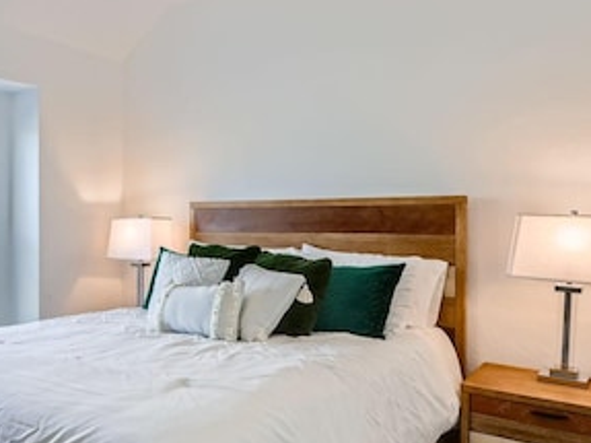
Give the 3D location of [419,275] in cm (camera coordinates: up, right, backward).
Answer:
(-25, 54, -308)

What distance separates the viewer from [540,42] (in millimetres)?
3092

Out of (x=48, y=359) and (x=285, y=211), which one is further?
(x=285, y=211)

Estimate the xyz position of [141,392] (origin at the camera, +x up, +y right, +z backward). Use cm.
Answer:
(-50, -45, -176)

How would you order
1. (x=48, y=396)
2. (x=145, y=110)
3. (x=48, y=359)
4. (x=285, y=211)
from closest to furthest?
(x=48, y=396)
(x=48, y=359)
(x=285, y=211)
(x=145, y=110)

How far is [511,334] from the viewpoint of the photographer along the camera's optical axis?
314 cm

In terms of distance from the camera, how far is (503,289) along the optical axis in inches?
124

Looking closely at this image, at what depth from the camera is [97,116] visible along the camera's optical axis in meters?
4.13

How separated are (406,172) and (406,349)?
1039 mm

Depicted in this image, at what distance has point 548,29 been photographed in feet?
10.1

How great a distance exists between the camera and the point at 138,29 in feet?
13.6

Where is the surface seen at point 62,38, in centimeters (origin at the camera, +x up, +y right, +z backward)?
(119, -150, -378)

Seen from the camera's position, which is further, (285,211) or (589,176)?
(285,211)

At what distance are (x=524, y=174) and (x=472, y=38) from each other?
696mm

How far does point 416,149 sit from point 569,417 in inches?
54.7

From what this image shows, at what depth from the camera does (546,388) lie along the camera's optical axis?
107 inches

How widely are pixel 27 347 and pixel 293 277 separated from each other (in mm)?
1172

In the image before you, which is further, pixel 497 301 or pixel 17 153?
pixel 17 153

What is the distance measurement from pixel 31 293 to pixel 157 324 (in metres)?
1.48

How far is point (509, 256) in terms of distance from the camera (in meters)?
3.02

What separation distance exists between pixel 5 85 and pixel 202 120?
4.18ft

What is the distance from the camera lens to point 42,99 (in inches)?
146

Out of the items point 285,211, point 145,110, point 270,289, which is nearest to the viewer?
point 270,289
